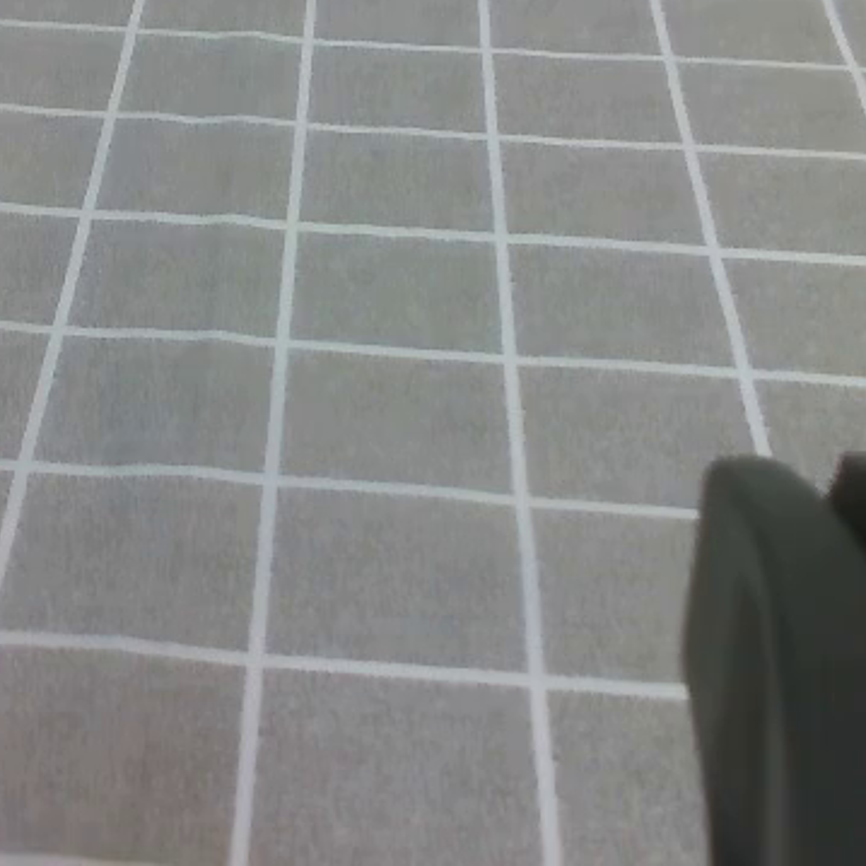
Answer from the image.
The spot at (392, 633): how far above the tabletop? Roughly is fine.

0 millimeters

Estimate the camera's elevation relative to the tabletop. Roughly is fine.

216 millimeters

